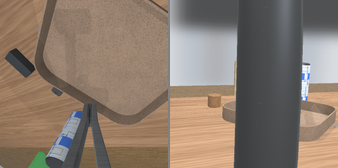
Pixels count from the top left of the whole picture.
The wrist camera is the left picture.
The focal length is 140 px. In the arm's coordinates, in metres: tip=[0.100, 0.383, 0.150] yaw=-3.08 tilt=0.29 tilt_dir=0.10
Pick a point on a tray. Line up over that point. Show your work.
Tray: pixel (118, 55)
Going straight down, the gripper lands at: (112, 60)
Error right in the picture ~ 0.011 m
Error up in the picture ~ 0.010 m
Picture right, in the arm's axes = (cos(yaw), sin(yaw)) = (cos(-3.08), sin(-3.08)) = (-0.998, -0.062)
Picture up, in the arm's axes = (-sin(yaw), cos(yaw)) = (0.062, -0.998)
Move = error right * picture right + error up * picture up = 0.011 * (-0.998, -0.062) + 0.010 * (0.062, -0.998) = (-0.010, -0.011) m
Goal = tip + move = (0.100, 0.383) + (-0.010, -0.011) = (0.090, 0.372) m
Length of the move = sqrt((-0.010)**2 + (-0.011)**2) = 0.015 m
Lined up before moving (within 0.02 m)? 0.015 < 0.02, so yes
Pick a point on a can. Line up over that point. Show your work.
Can: pixel (63, 141)
Going straight down, the gripper lands at: (112, 60)
Error right in the picture ~ -0.079 m
Error up in the picture ~ -0.152 m
Picture right, in the arm's axes = (cos(yaw), sin(yaw)) = (cos(-3.08), sin(-3.08)) = (-0.998, -0.062)
Picture up, in the arm's axes = (-sin(yaw), cos(yaw)) = (0.062, -0.998)
Move = error right * picture right + error up * picture up = -0.079 * (-0.998, -0.062) + (-0.152) * (0.062, -0.998) = (0.069, 0.157) m
Goal = tip + move = (0.100, 0.383) + (0.069, 0.157) = (0.169, 0.540) m
Length of the move = sqrt(0.069**2 + 0.157**2) = 0.171 m
Lined up before moving (within 0.02 m)? 0.171 >= 0.02, so no
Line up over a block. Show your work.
Block: pixel (20, 62)
Going straight down, the gripper lands at: (112, 60)
Error right in the picture ~ -0.199 m
Error up in the picture ~ -0.022 m
Picture right, in the arm's axes = (cos(yaw), sin(yaw)) = (cos(-3.08), sin(-3.08)) = (-0.998, -0.062)
Picture up, in the arm's axes = (-sin(yaw), cos(yaw)) = (0.062, -0.998)
Move = error right * picture right + error up * picture up = -0.199 * (-0.998, -0.062) + (-0.022) * (0.062, -0.998) = (0.197, 0.034) m
Goal = tip + move = (0.100, 0.383) + (0.197, 0.034) = (0.297, 0.417) m
Length of the move = sqrt(0.197**2 + 0.034**2) = 0.200 m
Lined up before moving (within 0.02 m)? 0.200 >= 0.02, so no
